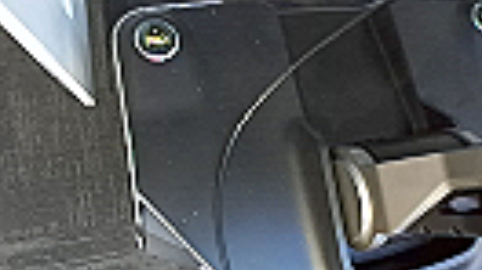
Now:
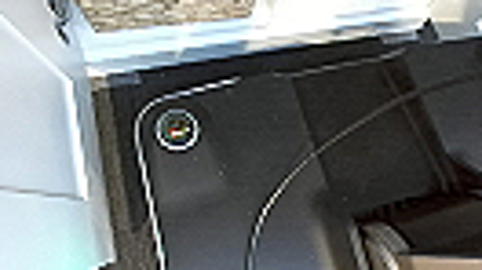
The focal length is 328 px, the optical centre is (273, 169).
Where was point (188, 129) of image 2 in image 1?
[168, 41]
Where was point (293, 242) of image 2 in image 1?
[266, 162]
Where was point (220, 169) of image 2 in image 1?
[199, 85]
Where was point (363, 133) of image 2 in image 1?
[342, 73]
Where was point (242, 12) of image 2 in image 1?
out of view
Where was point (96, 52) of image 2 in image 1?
out of view
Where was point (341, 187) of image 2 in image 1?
[316, 120]
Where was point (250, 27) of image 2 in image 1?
out of view
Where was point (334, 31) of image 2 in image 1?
out of view
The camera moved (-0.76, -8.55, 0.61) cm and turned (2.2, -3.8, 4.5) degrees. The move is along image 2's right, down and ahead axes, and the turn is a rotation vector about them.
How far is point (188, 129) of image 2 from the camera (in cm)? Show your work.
In image 1: (168, 41)
Lens distortion: small
With the camera's turn undone = (168, 41) rotated by (-2.2, 3.8, -4.5) degrees = (184, 65)
Shift in y = 65 - 129 = -64 px
Pixels from centre = 65 - 169 = -104 px
Depth = (focal length * move down - pixels from centre * move ahead) / shift = (328 * (-8.55) - (-104) * 0.61) / (-64) = (-2804.4 - (-63.44)) / (-64) = -2740.96 / (-64) = 42.8 cm
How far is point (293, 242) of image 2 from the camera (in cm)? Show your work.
In image 1: (266, 162)
Lens distortion: small
With the camera's turn undone = (266, 162) rotated by (-2.2, 3.8, -4.5) degrees = (288, 174)
Shift in y = 174 - 242 = -68 px
Pixels from centre = 174 - 169 = 5 px
Depth = (focal length * move down - pixels from centre * move ahead) / shift = (328 * (-8.55) - 5 * 0.61) / (-68) = (-2804.4 - 3.05) / (-68) = -2807.45 / (-68) = 41.3 cm
